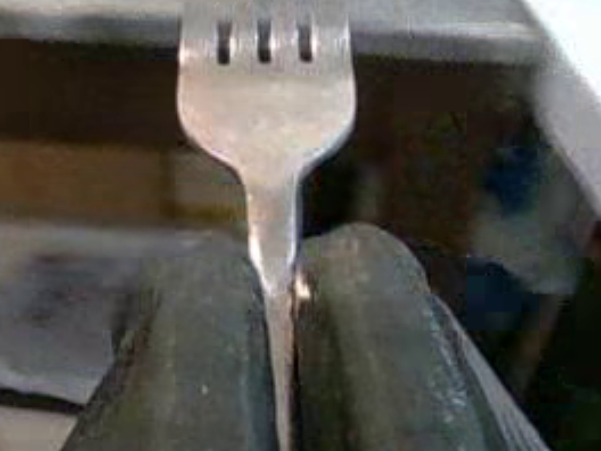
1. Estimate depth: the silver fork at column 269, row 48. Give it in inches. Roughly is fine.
5
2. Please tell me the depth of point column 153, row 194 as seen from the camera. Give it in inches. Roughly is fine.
42
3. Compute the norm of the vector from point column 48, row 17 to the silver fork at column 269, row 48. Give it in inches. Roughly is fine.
15
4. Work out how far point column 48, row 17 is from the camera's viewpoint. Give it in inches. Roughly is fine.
19
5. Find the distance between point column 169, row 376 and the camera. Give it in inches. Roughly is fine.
3
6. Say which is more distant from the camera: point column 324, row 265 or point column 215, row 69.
point column 215, row 69
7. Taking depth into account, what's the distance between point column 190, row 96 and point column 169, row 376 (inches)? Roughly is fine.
2
